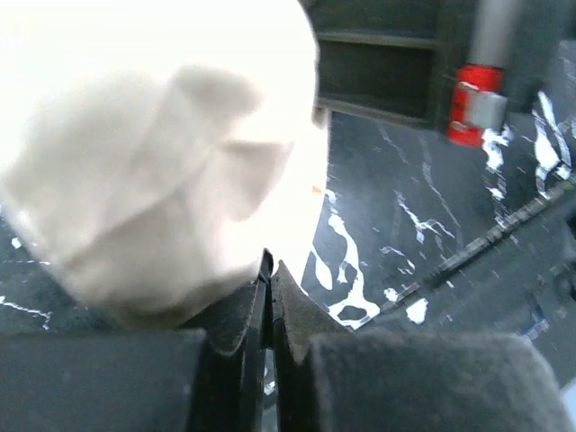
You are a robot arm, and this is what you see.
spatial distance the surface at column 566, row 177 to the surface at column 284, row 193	19.7 cm
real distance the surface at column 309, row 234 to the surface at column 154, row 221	7.2 cm
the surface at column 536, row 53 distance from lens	8.7 cm
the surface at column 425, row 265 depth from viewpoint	21.7 cm
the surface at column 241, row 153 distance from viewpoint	16.1 cm
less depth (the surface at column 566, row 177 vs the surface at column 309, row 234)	the surface at column 309, row 234
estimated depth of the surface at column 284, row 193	17.0 cm
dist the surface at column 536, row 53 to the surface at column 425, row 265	14.6 cm
